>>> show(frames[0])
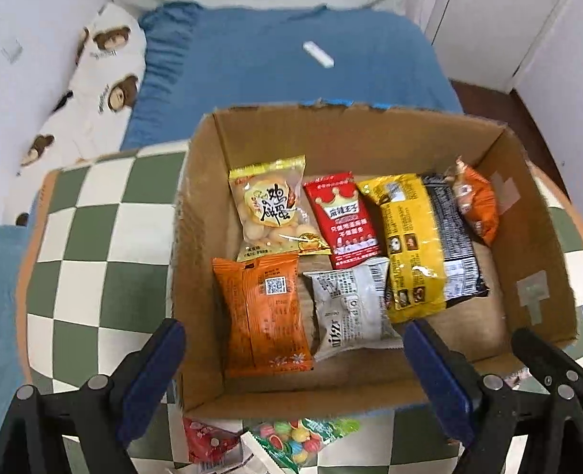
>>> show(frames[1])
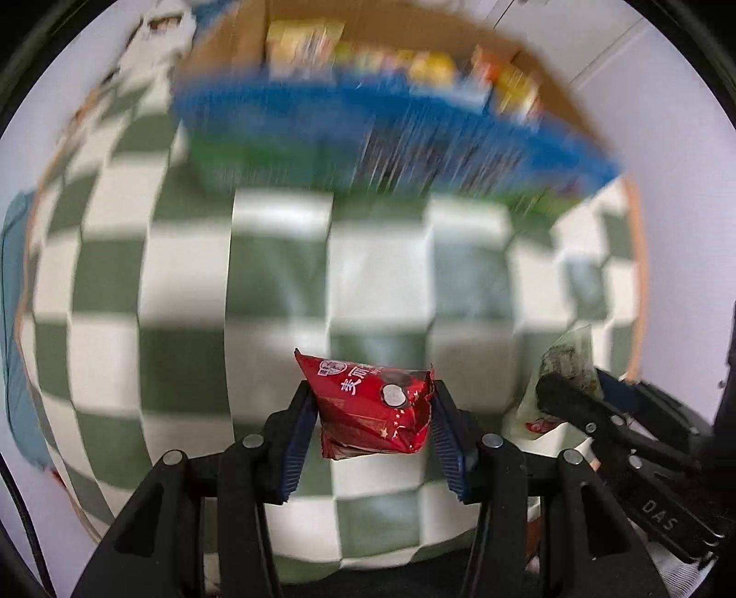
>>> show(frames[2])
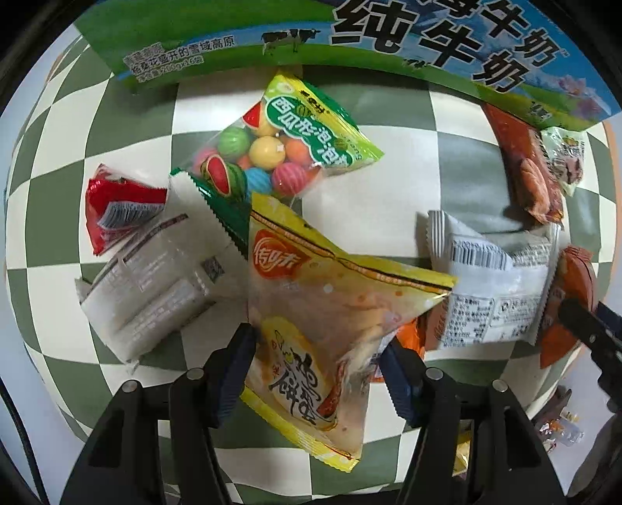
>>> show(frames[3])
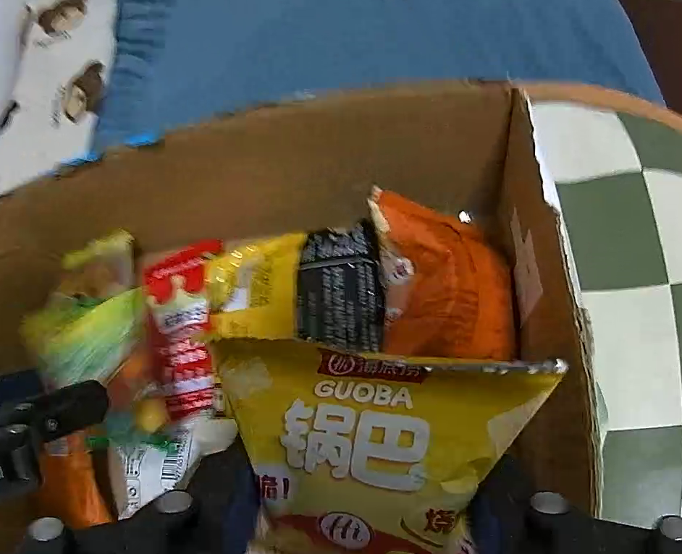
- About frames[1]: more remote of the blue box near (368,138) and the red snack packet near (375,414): The blue box.
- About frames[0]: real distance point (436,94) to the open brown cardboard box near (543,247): 86.6 cm.
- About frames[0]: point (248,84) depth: 88.7 cm.
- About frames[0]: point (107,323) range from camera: 25.6 cm.
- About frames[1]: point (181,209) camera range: 19.3 cm.
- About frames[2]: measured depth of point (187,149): 10.0 cm.
